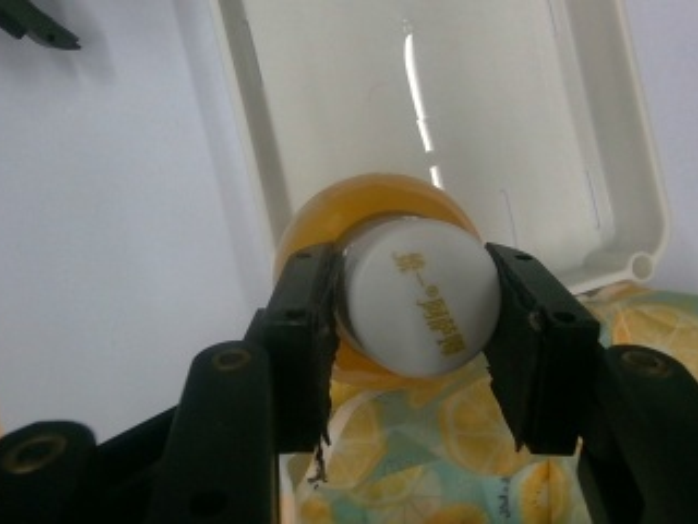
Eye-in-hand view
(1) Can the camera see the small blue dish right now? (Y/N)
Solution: N
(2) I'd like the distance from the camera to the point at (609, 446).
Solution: Maybe 6.8 cm.
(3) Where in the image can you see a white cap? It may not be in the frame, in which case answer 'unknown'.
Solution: (422, 298)
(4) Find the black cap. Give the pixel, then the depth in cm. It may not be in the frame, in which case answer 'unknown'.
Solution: unknown
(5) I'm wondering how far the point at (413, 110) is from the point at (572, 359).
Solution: About 20.8 cm, straight-line.
